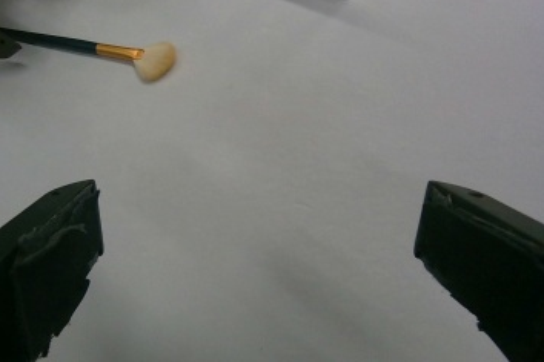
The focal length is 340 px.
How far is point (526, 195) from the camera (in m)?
0.157
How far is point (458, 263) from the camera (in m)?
0.075
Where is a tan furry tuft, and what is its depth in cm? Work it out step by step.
Pixel: (157, 62)
Edges: (138, 74), (173, 46)
Apparent span = √((173 − 138)² + (74 − 46)²) = 45 px
Physical span ≈ 3.0 cm
Depth = focal length × physical span / apparent span = 340 × 3.0 / 45 = 22.7 cm
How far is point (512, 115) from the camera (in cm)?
17.6
